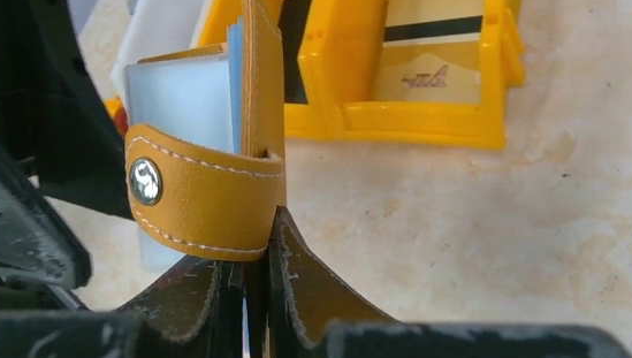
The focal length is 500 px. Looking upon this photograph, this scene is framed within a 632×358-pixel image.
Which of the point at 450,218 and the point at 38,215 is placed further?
the point at 450,218

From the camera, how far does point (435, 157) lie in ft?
1.16

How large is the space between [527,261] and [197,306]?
26.9 cm

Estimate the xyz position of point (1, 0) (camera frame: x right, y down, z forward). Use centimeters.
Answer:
(-12.9, -7.3, 18.8)

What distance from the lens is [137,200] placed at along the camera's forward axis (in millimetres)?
98

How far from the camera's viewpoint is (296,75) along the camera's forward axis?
436 millimetres

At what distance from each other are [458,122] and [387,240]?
96 mm

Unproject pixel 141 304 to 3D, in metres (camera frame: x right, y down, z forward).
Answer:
(-0.027, 0.020, 0.077)

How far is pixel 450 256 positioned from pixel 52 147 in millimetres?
243

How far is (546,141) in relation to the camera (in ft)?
1.05

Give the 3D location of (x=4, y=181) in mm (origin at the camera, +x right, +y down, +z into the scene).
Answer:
(-101, 1, 152)

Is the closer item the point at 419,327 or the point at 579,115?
the point at 419,327

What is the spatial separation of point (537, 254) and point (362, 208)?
4.68 inches

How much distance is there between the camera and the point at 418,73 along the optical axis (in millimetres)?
362

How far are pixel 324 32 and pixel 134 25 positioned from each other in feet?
0.81

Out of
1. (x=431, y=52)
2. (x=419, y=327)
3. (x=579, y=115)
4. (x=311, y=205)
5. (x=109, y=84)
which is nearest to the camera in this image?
(x=419, y=327)

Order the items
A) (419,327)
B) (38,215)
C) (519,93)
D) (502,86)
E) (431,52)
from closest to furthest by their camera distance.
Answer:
(419,327) → (38,215) → (502,86) → (519,93) → (431,52)

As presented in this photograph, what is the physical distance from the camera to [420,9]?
1.221 ft

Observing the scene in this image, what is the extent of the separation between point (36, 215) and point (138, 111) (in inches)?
2.50

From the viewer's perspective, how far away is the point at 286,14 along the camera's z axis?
463mm

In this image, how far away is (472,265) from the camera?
1.049 feet

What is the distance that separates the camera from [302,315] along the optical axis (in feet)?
0.24

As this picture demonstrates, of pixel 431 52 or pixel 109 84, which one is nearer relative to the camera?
pixel 431 52
